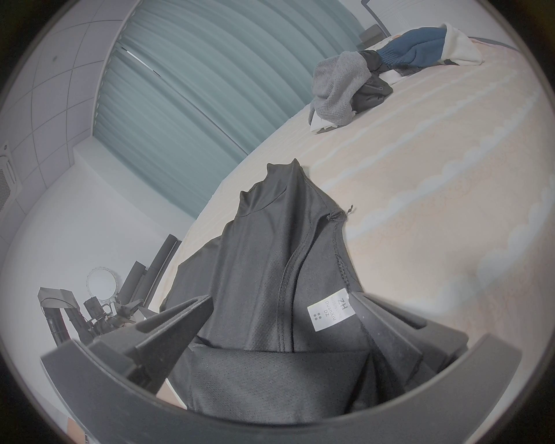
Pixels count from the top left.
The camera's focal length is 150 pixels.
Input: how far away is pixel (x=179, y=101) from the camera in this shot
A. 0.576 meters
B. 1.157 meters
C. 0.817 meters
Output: B. 1.157 meters
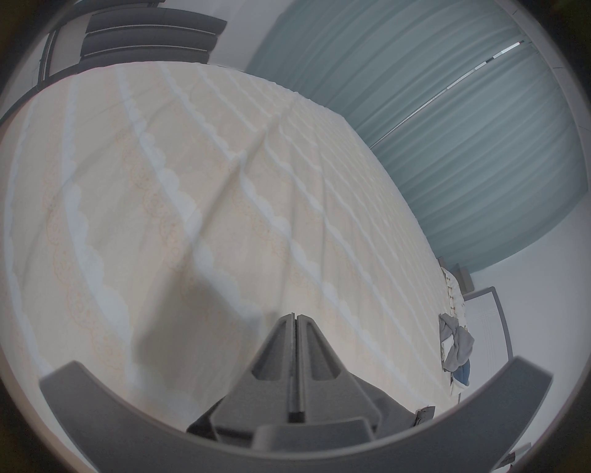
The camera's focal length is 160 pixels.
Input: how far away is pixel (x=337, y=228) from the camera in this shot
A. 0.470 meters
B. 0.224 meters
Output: B. 0.224 meters
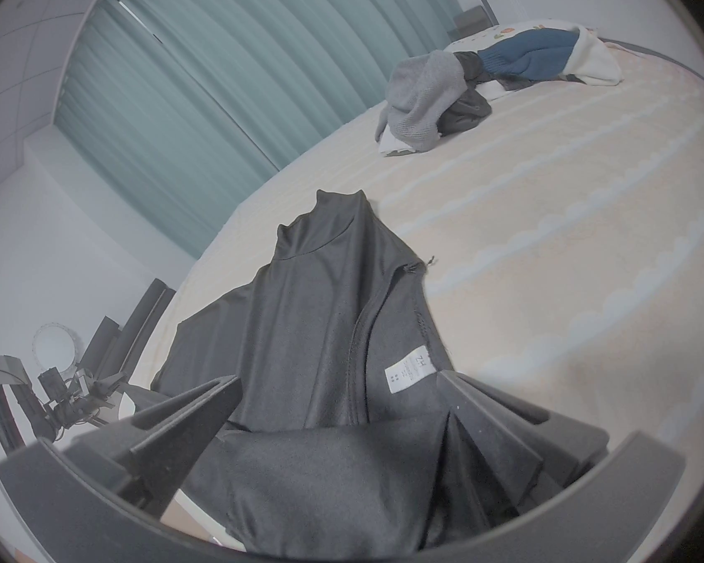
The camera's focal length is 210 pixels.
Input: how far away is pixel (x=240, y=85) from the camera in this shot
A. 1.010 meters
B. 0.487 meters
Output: A. 1.010 meters
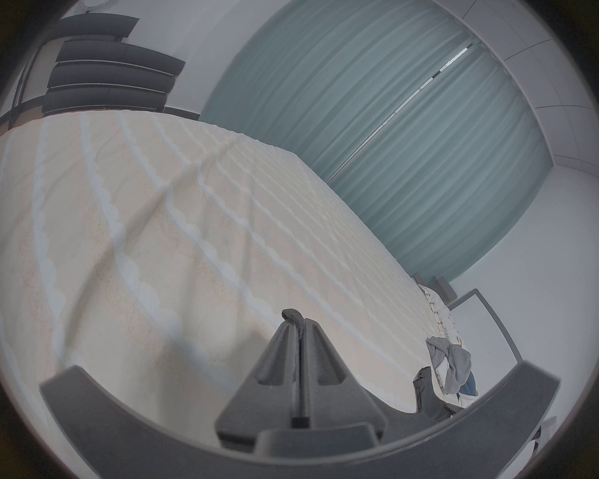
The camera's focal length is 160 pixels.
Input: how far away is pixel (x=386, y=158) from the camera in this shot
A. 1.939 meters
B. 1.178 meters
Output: B. 1.178 meters
